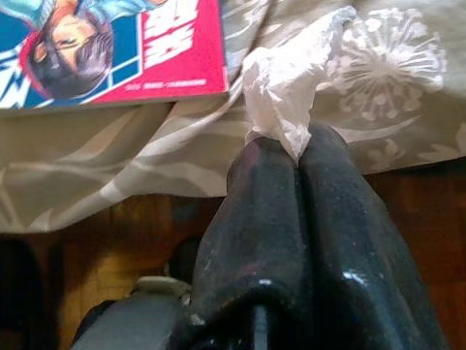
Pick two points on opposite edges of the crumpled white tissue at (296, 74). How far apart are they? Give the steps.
Physical size ≈ 1.8 cm
Opposite edges: (252, 58), (320, 84)
Size in the image = sqrt((320 - 252)^2 + (84 - 58)^2) = 73 px
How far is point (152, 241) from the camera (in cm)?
67.6
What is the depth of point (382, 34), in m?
0.27
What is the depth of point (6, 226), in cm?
28.5
